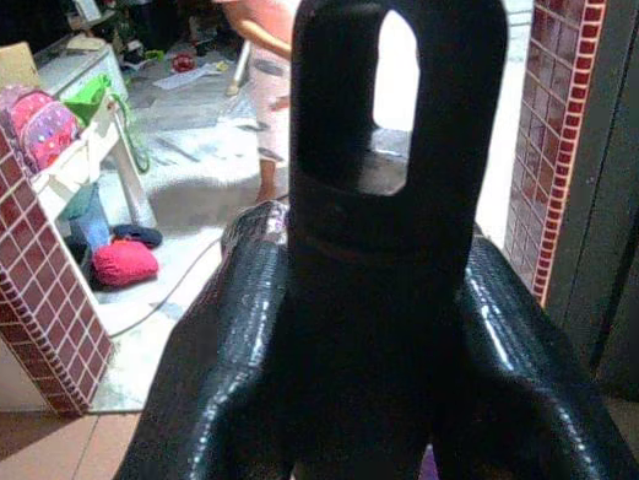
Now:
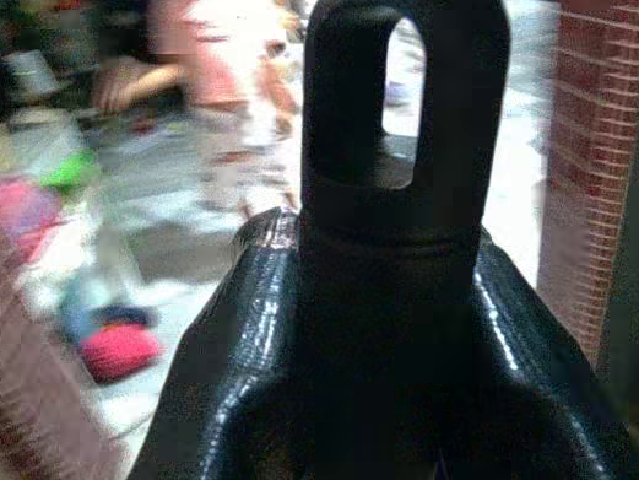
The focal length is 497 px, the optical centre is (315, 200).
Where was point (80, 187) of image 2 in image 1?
[94, 108]
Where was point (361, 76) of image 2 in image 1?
on the gripper
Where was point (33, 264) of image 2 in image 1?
[41, 173]
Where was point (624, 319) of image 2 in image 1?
[574, 280]
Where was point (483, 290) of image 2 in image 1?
on the gripper
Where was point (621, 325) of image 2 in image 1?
[570, 286]
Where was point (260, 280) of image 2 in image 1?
on the gripper
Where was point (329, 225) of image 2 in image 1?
on the gripper
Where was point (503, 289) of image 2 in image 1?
on the gripper
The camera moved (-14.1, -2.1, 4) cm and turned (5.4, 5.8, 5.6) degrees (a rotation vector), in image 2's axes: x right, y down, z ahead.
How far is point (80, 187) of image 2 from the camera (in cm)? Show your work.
In image 1: (94, 108)
Lens distortion: small
Corrected for the turn = (94, 108) rotated by (-5.4, -5.8, -5.6) degrees = (28, 177)
Parallax in x = 28 - 80 = -52 px
Pixels from centre = 28 - 315 = -287 px
Depth = (focal length * move right - pixels from centre * move ahead) / parallax = (497 * (-14.1) - (-287) * 4) / (-52) = (-7007.7 - (-1148)) / (-52) = -5859.7 / (-52) = 112.7 cm
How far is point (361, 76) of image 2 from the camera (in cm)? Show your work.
In image 1: it moves with the camera, so can't triangulate
Estimated depth ~ 6.3 cm
